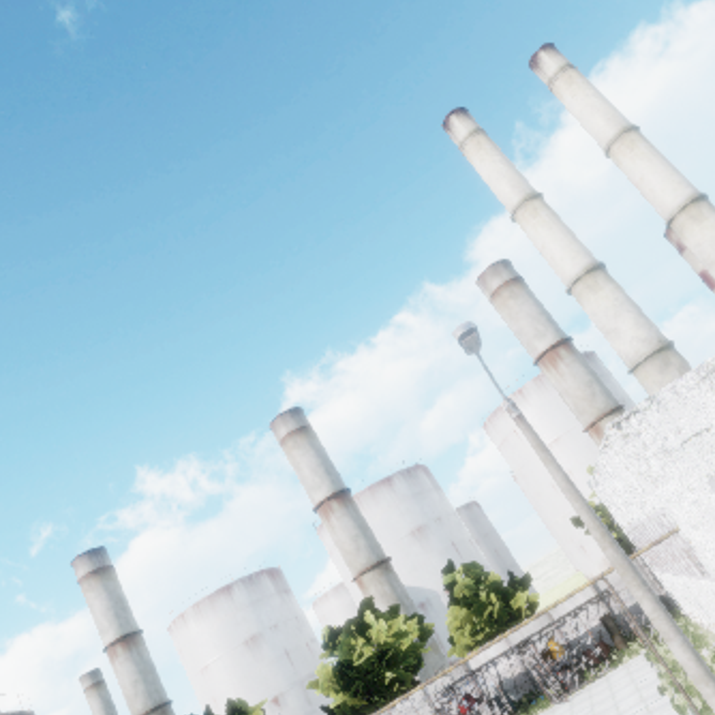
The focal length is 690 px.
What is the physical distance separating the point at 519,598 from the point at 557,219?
2323 cm

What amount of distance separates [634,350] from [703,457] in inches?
825

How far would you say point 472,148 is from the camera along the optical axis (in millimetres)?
45779

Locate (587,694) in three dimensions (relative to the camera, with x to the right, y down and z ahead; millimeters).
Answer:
(10534, 15464, 30534)

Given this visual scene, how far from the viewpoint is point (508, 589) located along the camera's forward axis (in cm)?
4284

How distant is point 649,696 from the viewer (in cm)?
2401

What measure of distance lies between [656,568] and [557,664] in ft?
25.9

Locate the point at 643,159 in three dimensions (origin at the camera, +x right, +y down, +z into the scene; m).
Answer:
(17.31, -11.83, 41.90)

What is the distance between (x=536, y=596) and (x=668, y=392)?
27.5m

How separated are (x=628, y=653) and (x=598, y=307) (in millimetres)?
18982

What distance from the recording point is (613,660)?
108ft

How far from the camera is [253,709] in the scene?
4537cm

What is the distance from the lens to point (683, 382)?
19837mm

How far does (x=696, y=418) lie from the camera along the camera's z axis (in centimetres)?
1946

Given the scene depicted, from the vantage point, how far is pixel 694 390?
19684mm

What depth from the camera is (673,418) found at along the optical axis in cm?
1965

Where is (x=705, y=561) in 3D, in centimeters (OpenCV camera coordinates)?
(994, 588, 1924)
